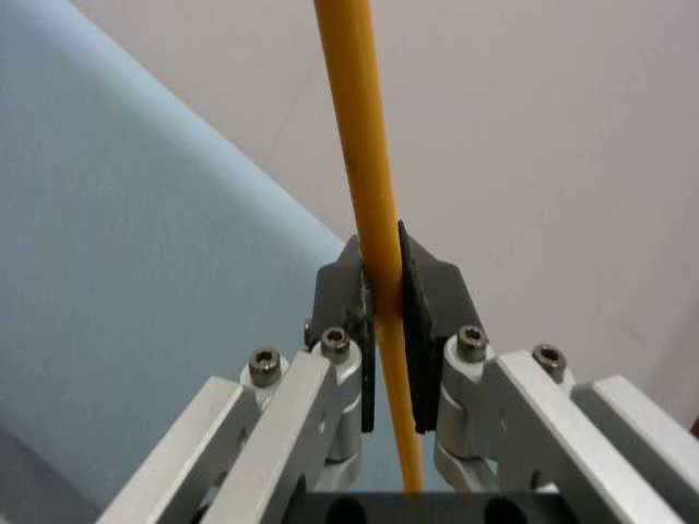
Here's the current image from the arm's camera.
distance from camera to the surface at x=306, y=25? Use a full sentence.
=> The distance from the camera to the surface at x=306, y=25 is 22.4 inches.
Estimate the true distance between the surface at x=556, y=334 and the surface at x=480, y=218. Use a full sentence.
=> The vector from the surface at x=556, y=334 to the surface at x=480, y=218 has a length of 7.8 inches.
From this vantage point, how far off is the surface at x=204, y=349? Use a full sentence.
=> The depth of the surface at x=204, y=349 is 18.1 inches.
